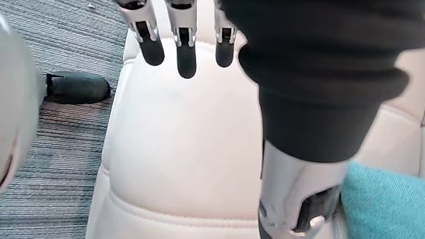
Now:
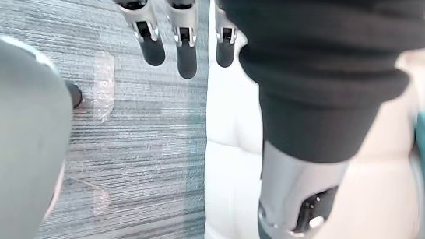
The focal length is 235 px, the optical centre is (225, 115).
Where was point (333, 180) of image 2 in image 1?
on the gripper
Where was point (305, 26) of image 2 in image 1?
on the gripper
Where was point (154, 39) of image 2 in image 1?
on the gripper
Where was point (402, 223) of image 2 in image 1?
out of view
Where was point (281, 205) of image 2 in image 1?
on the gripper
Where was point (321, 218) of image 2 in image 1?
on the gripper
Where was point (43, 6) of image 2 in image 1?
out of view
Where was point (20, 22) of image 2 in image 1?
out of view
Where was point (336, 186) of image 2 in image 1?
on the gripper
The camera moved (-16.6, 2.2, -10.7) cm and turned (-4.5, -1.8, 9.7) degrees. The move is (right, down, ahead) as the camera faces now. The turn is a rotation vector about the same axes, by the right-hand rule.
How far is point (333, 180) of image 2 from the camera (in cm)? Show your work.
Same point in image 1: it moves with the camera, so can't triangulate
Depth ~ 6.6 cm
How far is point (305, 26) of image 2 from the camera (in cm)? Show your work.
Same point in image 1: it moves with the camera, so can't triangulate
Depth ~ 5.0 cm
